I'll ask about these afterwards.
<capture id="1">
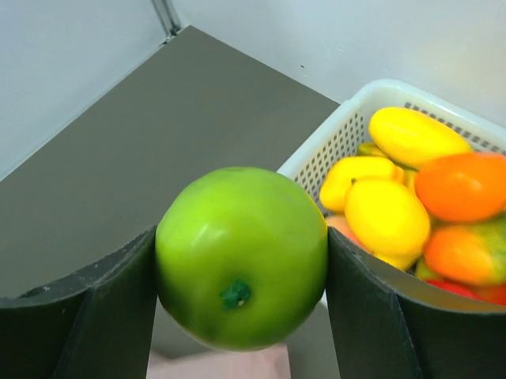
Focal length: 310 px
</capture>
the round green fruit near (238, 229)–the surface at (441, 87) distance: 36.4 centimetres
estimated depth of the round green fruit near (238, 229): 10.4 centimetres
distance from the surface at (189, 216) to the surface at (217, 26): 57.1 centimetres
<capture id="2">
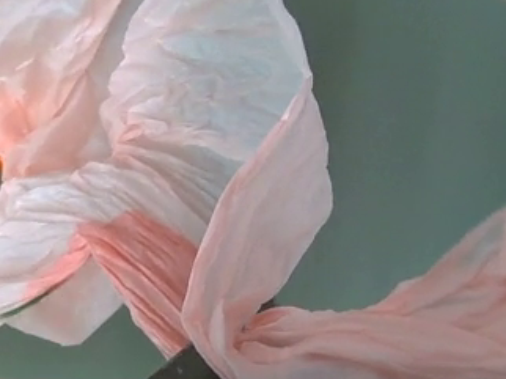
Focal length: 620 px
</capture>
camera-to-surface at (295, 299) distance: 27.4 centimetres
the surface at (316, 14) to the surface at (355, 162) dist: 7.0 centimetres
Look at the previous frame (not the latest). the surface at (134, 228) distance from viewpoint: 45.0 centimetres
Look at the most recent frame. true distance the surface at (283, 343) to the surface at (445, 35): 20.4 centimetres
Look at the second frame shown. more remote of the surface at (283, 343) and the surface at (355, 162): the surface at (355, 162)
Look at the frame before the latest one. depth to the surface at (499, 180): 25.4 centimetres
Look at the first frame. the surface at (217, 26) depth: 58.0 centimetres
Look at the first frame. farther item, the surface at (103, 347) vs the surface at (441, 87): the surface at (441, 87)
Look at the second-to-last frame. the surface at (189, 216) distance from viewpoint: 11.0 centimetres
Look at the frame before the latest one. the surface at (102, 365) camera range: 8.0 centimetres
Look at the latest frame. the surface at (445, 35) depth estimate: 26.9 centimetres
